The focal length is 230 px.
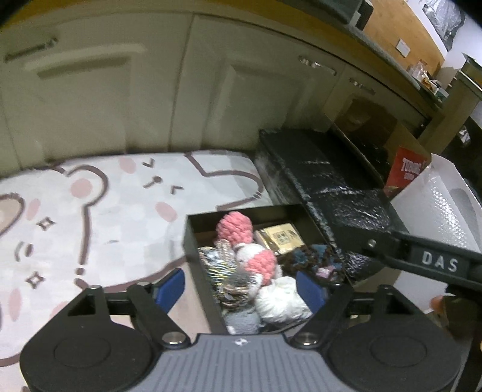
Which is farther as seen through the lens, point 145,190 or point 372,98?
point 372,98

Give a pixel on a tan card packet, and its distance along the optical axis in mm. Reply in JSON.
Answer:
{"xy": [280, 238], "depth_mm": 360}

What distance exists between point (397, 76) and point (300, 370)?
2.219 ft

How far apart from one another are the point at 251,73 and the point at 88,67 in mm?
292

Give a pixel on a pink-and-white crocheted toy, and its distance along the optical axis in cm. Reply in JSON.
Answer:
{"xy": [258, 260], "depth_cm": 26.9}

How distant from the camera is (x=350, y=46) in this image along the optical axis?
310mm

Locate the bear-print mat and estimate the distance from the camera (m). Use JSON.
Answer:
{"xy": [91, 205], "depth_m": 0.316}

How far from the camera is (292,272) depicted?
11.51 inches

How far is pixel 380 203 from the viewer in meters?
0.41

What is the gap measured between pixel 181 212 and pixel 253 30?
341 mm

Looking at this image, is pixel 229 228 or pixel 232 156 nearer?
pixel 229 228

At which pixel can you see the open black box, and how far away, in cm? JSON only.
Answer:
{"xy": [193, 238], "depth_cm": 26.4}

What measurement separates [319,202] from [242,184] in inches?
6.40

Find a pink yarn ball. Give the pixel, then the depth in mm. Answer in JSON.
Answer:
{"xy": [235, 226], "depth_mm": 299}

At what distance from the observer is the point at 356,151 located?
42.5 centimetres

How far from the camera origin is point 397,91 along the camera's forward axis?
462 mm

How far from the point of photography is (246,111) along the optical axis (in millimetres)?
431

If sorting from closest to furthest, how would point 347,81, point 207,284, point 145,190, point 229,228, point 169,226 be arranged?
point 207,284, point 229,228, point 169,226, point 145,190, point 347,81

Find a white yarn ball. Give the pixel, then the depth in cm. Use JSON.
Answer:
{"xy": [281, 299], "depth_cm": 23.9}

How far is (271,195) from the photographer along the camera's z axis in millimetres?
453

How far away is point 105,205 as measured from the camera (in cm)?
32.6

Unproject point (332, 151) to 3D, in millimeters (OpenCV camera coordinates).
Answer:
(215, -157, 473)

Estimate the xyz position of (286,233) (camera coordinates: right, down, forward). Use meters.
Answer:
(0.078, 0.023, 0.372)
